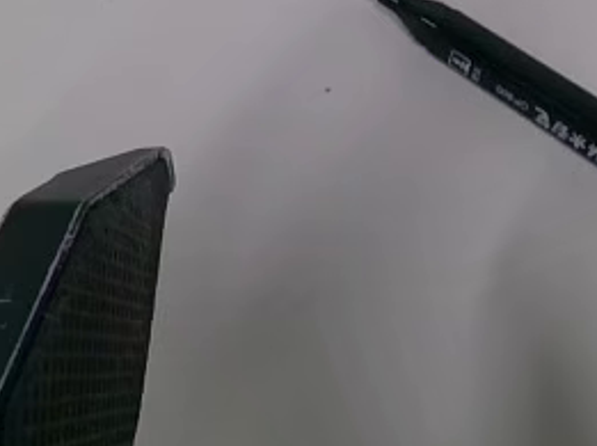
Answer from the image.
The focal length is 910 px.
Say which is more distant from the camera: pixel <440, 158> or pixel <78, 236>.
Pixel <440, 158>.
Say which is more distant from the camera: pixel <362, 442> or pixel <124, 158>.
Pixel <362, 442>.
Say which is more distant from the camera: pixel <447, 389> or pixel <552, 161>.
Pixel <552, 161>.
